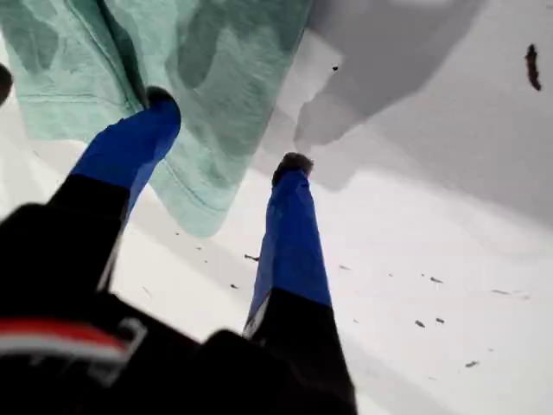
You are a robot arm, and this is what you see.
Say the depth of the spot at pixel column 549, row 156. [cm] Around 11.5 cm.
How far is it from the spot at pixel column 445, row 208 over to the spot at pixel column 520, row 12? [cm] ~6.1 cm
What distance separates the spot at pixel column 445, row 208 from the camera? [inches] I'd estimate 5.5 in.
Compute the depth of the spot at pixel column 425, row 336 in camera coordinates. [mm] Around 181 mm.
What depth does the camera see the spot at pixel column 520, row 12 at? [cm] I'd say 10.0 cm.
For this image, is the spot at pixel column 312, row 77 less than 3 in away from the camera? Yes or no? no
